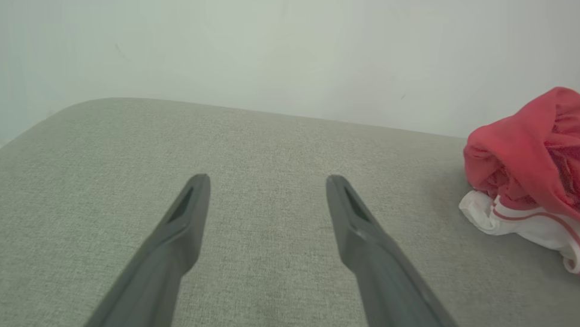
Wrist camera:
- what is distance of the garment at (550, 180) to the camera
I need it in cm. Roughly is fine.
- Approximately 20 cm.
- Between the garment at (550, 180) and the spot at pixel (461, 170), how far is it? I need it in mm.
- Best guess: 149 mm.
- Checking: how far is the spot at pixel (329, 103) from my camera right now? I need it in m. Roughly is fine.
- About 0.60 m.
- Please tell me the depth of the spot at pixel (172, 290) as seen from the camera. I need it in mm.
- The depth is 71 mm.
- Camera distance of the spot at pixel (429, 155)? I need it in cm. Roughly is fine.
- I'd estimate 37 cm.
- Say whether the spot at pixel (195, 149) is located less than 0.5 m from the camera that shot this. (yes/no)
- yes
